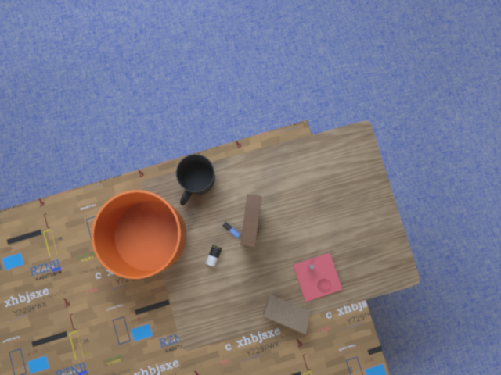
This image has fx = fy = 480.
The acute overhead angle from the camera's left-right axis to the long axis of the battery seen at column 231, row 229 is 40°.
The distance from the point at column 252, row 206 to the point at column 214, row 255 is 25.6 centimeters.
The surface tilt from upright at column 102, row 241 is 2°.
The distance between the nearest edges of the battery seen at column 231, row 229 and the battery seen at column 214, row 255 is 4.3 centimeters.
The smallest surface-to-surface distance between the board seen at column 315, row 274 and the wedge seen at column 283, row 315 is 1.7 centimeters.
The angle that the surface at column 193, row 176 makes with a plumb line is 90°.
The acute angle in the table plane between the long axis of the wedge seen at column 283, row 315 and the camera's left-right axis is 23°.
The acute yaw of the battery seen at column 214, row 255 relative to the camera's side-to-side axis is 70°.
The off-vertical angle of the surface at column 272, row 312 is 38°.
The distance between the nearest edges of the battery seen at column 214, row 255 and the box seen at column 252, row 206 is 4.8 centimeters.
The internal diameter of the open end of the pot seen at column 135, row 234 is 18.6 centimeters.
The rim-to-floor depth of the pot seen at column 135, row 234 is 15.3 centimeters.
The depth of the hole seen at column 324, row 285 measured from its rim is 1.0 centimeters.
